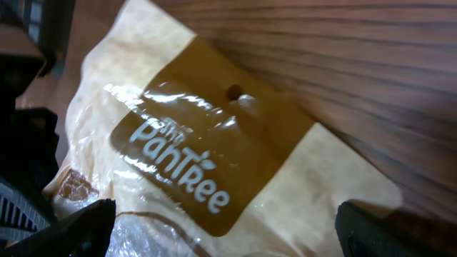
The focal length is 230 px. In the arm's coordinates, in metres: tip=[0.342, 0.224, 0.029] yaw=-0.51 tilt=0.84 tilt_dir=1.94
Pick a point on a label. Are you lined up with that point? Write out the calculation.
Label: at (203, 160)
Where the gripper would land if lowered straight down: (261, 200)
Gap right in the image ≈ -0.030 m
Gap up in the image ≈ 0.019 m
Image right, in the arm's axes = (cos(yaw), sin(yaw)) = (cos(-0.51), sin(-0.51)) = (0.873, -0.488)
Image up, in the arm's axes = (-sin(yaw), cos(yaw)) = (0.488, 0.873)
Move = gap right × image right + gap up × image up = -0.030 × (0.873, -0.488) + 0.019 × (0.488, 0.873) = (-0.017, 0.031) m
Target = tip + move = (0.342, 0.224) + (-0.017, 0.031) = (0.325, 0.255) m
Length of the move = √((-0.017)² + 0.031²) = 0.035 m
Lined up (within 0.02 m)? 0.035 ≥ 0.02, so no
